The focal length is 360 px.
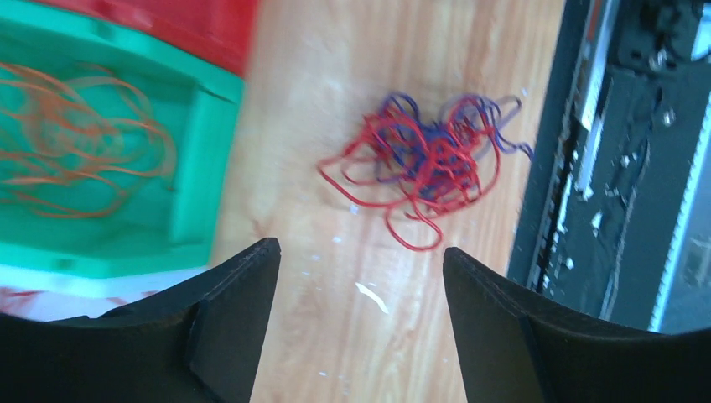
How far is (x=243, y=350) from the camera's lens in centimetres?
10.7

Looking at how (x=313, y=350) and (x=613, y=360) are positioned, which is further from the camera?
(x=313, y=350)

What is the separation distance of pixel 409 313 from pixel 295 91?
0.192 meters

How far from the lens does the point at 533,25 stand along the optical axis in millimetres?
282

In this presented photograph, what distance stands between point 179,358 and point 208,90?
0.568ft

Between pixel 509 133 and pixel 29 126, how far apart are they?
0.331 meters

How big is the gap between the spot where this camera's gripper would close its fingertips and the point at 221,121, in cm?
12.9

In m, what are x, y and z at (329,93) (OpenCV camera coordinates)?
(-0.024, -0.081, 0.262)

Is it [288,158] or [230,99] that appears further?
[288,158]

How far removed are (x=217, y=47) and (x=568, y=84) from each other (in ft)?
0.886

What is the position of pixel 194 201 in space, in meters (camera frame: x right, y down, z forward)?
(-0.100, -0.002, 0.216)

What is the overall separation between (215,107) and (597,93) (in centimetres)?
29.9

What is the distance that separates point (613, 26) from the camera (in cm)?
29.2

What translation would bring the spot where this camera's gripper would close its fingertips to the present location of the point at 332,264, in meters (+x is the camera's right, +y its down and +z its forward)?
(-0.022, 0.026, 0.128)

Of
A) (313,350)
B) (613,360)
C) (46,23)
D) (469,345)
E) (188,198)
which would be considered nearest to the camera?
(613,360)

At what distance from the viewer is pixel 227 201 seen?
0.849 feet

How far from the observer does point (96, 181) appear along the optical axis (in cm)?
23.5

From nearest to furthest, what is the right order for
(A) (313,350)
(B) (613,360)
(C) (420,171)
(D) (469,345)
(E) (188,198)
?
1. (B) (613,360)
2. (D) (469,345)
3. (E) (188,198)
4. (C) (420,171)
5. (A) (313,350)

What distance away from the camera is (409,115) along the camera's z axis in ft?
0.892

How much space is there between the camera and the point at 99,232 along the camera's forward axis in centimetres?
21.1

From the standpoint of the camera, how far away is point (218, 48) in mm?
201

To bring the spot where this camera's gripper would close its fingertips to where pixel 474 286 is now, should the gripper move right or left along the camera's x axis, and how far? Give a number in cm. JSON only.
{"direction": "right", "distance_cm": 3.4}

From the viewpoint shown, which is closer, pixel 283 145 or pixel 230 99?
pixel 230 99

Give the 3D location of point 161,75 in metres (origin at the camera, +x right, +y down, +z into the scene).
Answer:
(-0.117, -0.076, 0.209)

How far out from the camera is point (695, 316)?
341 millimetres

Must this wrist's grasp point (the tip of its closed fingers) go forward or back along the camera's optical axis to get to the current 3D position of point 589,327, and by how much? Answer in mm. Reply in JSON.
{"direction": "back", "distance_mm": 81}

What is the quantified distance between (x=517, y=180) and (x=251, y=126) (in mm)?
213
